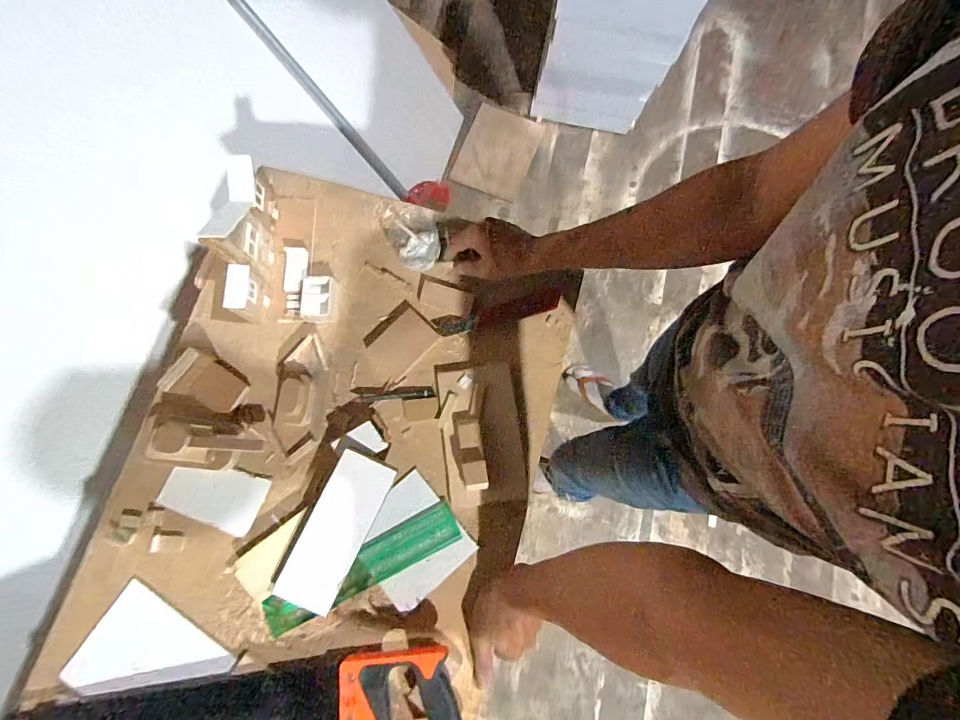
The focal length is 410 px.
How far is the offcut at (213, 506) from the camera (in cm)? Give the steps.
Edge pixels: (169, 474), (258, 511)
Real size ≈ 12.4 cm
Apparent size = √((258 − 169)² + (511 − 474)²) = 96 px
Distance from the camera = focal length × real size ÷ apparent size = 410 × 12.4 ÷ 96 = 53.0 cm
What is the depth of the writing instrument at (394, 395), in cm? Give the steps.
Edge pixels: (356, 396), (435, 392)
Real size ≈ 10.8 cm
Apparent size = √((435 − 356)² + (396 − 392)²) = 79 px
Distance from the camera = focal length × real size ÷ apparent size = 410 × 10.8 ÷ 79 = 56.1 cm
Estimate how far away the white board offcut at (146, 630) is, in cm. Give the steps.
Edge pixels: (126, 586), (230, 670)
Real size ≈ 16.0 cm
Apparent size = √((230 − 126)² + (670 − 586)²) = 134 px
Distance from the camera = focal length × real size ÷ apparent size = 410 × 16.0 ÷ 134 = 49.0 cm
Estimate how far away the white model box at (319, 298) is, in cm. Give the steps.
Edge pixels: (317, 275), (317, 321)
Real size ≈ 6.4 cm
Apparent size = 321 − 275 = 46 px
Distance from the camera = focal length × real size ÷ apparent size = 410 × 6.4 ÷ 46 = 57.0 cm
